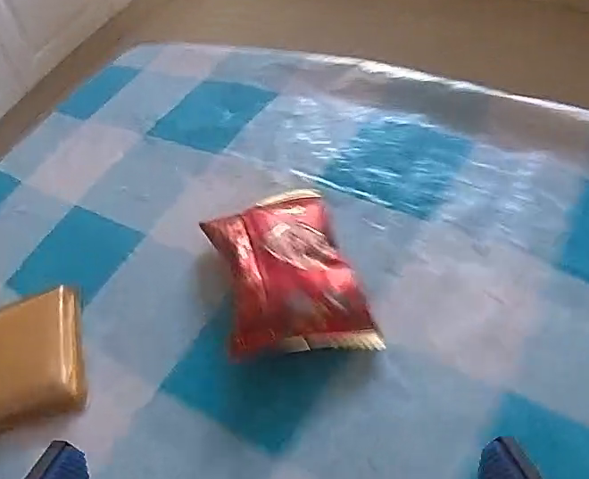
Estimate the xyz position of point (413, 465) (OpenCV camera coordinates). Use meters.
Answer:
(0.038, 0.070, 0.160)

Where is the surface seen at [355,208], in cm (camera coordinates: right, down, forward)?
(2.6, -1.3, 23.4)

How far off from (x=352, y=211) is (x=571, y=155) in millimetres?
108

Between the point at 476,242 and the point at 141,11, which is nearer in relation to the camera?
the point at 476,242

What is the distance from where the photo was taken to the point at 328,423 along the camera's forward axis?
0.17 metres

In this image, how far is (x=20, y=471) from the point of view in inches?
7.07

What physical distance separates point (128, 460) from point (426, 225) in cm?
14.7

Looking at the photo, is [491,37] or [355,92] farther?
[491,37]

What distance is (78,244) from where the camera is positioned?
0.25m

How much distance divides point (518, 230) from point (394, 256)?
0.05 metres

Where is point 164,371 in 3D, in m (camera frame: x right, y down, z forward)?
(-0.049, 0.049, 0.199)

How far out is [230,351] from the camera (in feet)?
0.61

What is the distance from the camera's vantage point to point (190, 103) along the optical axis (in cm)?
31.2

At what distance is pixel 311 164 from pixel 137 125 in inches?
4.55

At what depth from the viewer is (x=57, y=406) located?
0.625 ft

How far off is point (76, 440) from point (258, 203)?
0.416ft

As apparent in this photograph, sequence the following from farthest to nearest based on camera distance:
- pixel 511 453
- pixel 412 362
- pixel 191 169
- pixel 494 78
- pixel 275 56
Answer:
1. pixel 494 78
2. pixel 275 56
3. pixel 191 169
4. pixel 412 362
5. pixel 511 453

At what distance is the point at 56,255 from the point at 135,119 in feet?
0.34

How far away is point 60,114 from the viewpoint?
339 mm

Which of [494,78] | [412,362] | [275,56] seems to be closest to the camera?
[412,362]

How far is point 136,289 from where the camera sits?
8.94 inches

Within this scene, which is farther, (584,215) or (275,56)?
(275,56)

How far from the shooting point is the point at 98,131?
31.3 cm
